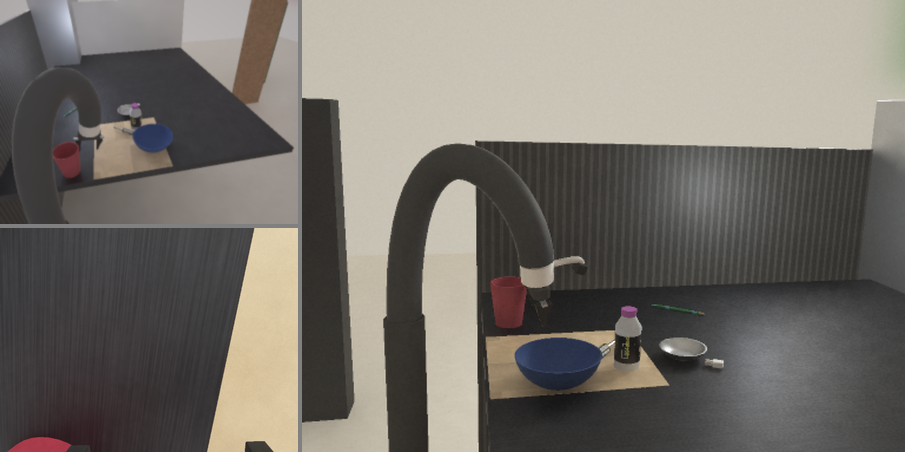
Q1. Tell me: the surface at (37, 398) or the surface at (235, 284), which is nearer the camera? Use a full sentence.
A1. Out of the surface at (37, 398) and the surface at (235, 284), closest to the camera is the surface at (235, 284).

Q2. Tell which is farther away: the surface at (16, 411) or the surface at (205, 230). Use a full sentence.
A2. As for the surface at (16, 411) and the surface at (205, 230), the farther away is the surface at (16, 411).

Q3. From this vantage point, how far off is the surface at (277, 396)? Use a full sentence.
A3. Measured from the camera, the surface at (277, 396) is 14.4 centimeters away.

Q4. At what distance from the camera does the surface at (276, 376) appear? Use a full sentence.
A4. The surface at (276, 376) sits 14.1 centimeters from the camera.

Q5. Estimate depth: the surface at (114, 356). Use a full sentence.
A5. The z-distance from the camera to the surface at (114, 356) is 15.6 centimeters.

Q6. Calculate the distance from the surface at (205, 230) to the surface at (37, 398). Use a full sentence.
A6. The segment joining the surface at (205, 230) and the surface at (37, 398) has a length of 11.5 centimeters.

